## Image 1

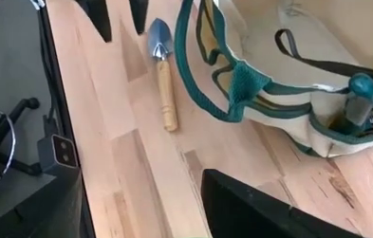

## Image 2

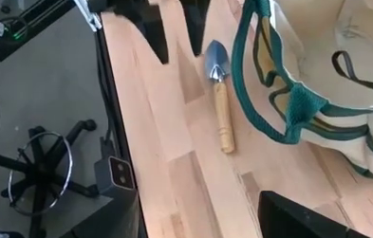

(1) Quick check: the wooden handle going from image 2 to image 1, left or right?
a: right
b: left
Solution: b: left
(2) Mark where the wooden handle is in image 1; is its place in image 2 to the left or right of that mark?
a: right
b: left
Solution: a: right
